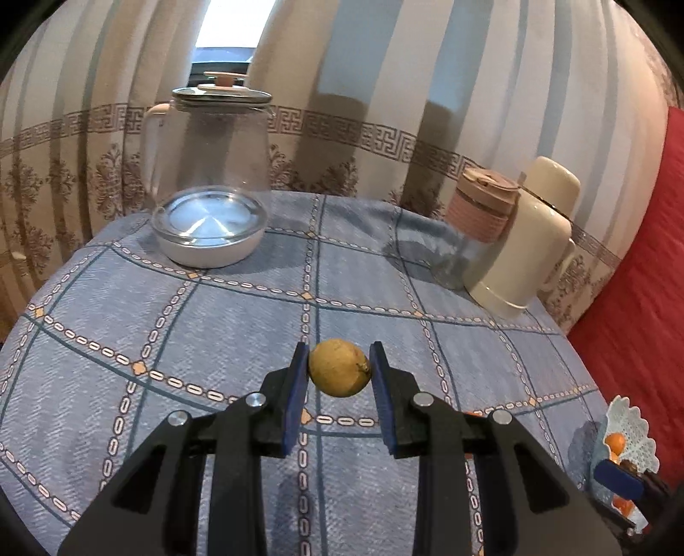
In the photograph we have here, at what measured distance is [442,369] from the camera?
23.1 centimetres

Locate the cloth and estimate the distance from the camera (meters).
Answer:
(128, 321), 0.169 meters

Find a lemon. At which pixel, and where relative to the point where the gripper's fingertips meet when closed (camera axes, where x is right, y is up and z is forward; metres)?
(339, 368), offset (0.000, -0.003, -0.020)

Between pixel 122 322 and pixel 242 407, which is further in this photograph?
pixel 122 322

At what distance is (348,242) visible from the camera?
38.6 cm

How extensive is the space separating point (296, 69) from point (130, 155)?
0.32m

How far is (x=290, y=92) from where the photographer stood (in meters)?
0.34

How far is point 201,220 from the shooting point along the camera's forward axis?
0.27 metres

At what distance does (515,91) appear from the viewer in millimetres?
328

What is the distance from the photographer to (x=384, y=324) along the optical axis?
26.3 centimetres

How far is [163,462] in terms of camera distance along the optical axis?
46mm

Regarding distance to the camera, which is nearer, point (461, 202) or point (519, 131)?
point (461, 202)

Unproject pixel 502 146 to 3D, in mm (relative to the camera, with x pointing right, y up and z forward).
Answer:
(322, 269, 395)

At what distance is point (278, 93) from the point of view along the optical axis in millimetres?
331

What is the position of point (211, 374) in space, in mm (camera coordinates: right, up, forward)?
(-94, -68, 169)

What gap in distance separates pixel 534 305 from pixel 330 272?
410 mm

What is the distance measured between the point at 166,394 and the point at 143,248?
0.648 ft

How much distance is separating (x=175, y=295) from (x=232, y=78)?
222 mm

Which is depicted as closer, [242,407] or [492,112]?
[242,407]
